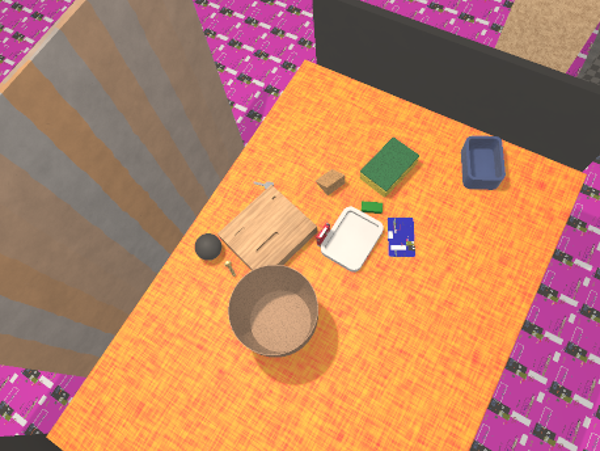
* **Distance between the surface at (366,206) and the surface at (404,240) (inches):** 4in
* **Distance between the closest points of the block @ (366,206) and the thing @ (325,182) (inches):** 2in
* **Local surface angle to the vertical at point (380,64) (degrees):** 0°
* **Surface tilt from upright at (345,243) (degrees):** 90°
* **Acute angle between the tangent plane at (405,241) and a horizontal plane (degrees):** 0°
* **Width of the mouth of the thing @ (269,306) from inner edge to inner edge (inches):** 6in
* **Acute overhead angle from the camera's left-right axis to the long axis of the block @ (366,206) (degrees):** 8°
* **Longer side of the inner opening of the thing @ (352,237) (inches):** 4in
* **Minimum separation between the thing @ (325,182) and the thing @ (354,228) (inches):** 2in
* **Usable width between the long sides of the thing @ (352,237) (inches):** 3in
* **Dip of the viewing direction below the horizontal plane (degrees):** 69°
